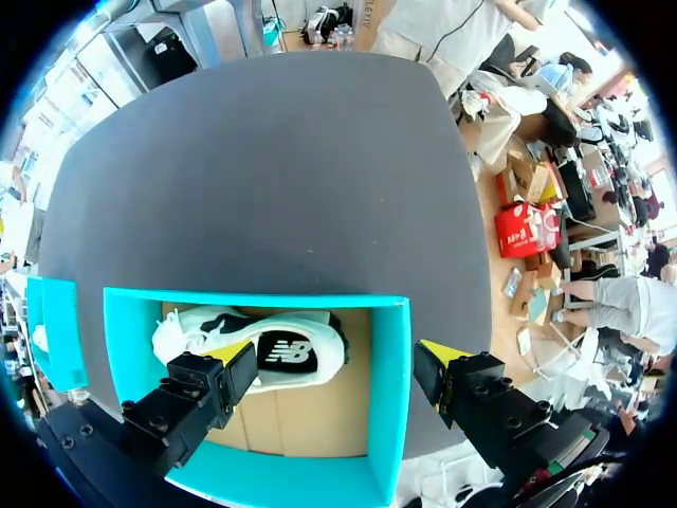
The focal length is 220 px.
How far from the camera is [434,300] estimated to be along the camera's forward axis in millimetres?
335

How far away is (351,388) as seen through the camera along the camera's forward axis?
303 mm

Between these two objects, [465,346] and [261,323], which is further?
[465,346]

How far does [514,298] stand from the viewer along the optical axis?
1122 mm

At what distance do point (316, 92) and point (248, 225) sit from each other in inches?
12.93

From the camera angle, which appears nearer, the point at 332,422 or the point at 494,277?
the point at 332,422

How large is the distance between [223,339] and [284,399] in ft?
0.51

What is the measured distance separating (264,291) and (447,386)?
0.29m

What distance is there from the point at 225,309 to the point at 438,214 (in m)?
0.37

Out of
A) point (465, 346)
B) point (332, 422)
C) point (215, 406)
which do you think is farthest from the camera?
point (465, 346)

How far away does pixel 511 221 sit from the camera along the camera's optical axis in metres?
1.02

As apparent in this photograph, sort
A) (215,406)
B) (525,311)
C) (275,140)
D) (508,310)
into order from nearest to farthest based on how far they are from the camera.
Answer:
1. (215,406)
2. (275,140)
3. (525,311)
4. (508,310)

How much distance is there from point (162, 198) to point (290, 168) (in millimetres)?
269

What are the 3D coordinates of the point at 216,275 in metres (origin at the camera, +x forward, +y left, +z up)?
(0.319, 0.191, -0.027)

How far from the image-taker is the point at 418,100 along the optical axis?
0.40 m

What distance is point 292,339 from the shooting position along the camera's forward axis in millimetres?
270

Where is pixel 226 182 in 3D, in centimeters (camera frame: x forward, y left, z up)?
(34.4, 19.3, 13.4)

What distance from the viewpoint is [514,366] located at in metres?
1.07

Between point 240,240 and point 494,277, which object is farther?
point 494,277

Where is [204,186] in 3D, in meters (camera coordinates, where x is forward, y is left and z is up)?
(0.340, 0.240, 0.131)

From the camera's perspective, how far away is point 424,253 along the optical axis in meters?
0.35

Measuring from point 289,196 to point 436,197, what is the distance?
0.26 meters

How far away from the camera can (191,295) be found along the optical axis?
17.9 cm
